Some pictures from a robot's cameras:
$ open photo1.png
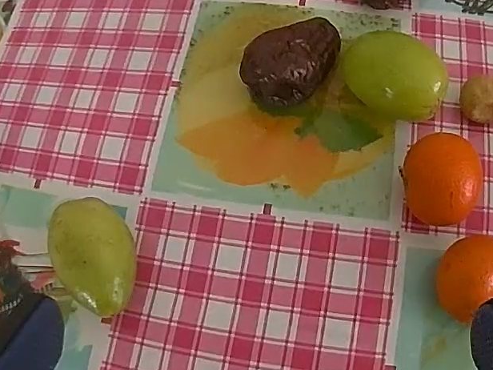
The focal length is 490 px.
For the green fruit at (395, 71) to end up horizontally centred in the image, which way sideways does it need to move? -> left
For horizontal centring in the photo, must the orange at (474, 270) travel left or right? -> left
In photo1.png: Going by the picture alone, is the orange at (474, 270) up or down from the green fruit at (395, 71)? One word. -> down
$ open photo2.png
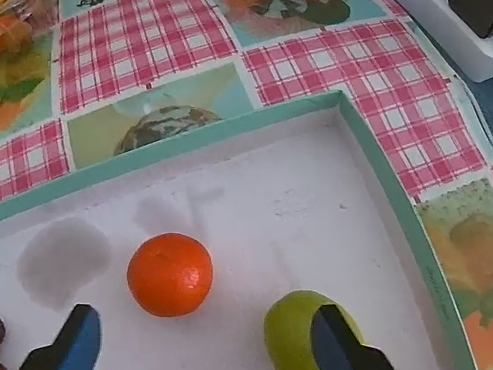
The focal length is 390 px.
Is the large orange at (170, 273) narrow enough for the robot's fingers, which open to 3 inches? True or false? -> True.
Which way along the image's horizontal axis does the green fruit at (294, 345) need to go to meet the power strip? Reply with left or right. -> right
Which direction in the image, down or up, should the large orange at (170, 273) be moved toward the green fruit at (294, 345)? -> down
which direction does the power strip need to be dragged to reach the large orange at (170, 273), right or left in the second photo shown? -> left
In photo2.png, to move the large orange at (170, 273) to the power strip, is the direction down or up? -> up
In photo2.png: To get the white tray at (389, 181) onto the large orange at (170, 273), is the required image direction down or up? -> down
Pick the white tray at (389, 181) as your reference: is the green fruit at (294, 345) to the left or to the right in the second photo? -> left
